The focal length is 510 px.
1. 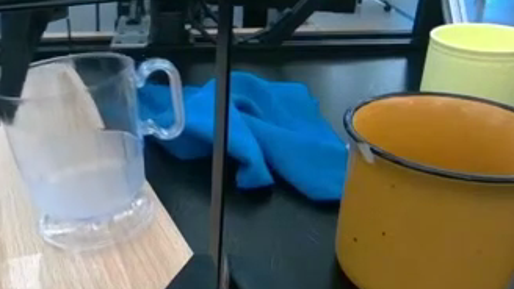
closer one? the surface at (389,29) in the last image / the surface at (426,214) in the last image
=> The surface at (426,214) in the last image.
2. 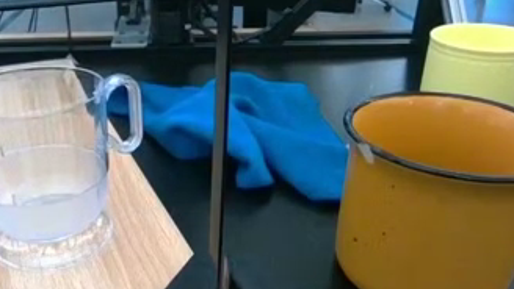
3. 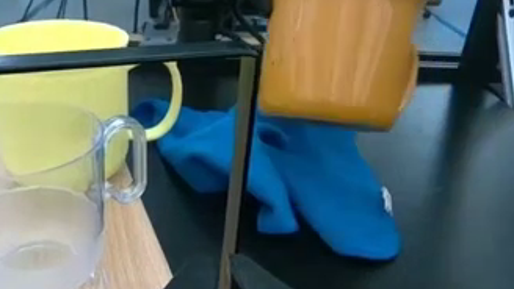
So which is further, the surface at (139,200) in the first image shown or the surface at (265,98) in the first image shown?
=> The surface at (265,98) in the first image shown.
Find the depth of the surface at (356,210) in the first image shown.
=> 0.301m.
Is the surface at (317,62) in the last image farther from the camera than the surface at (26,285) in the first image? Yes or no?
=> Yes.
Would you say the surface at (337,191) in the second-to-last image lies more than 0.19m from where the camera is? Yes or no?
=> Yes.
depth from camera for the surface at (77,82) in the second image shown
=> 0.267m.
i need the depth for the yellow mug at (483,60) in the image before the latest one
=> 0.459m.
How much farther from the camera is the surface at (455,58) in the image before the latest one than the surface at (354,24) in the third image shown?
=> 0.141m.
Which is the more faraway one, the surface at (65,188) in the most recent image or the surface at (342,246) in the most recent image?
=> The surface at (342,246) in the most recent image.
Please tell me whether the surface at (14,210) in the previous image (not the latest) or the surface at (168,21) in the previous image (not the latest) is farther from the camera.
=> The surface at (168,21) in the previous image (not the latest).
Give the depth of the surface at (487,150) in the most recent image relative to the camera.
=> 0.524m.
